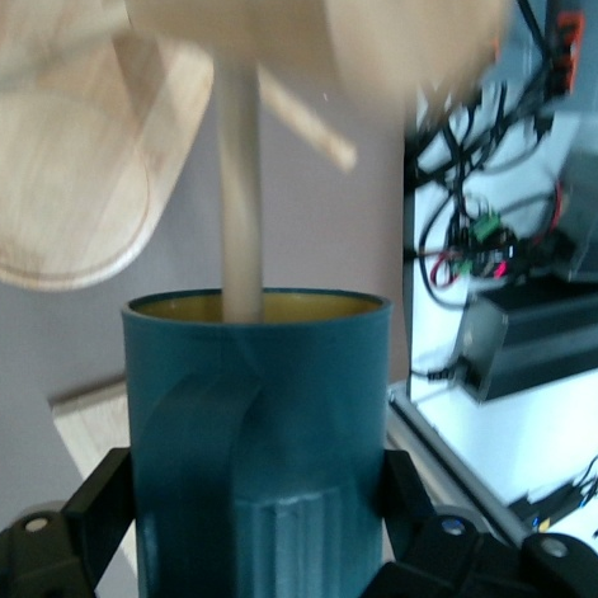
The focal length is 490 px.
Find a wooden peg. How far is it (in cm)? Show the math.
Location: (239, 193)
Edges: (221, 192), (261, 190)
Size in pixels = √((261 − 221)² + (192 − 190)²) = 40 px
Real size ≈ 2.8 cm
Depth = focal length × real size ÷ size in pixels = 490 × 2.8 ÷ 40 = 34.3 cm
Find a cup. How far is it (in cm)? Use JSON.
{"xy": [258, 409], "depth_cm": 10.9}
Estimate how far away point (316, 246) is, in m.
0.42
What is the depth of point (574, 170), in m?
0.49
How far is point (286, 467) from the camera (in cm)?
11.2
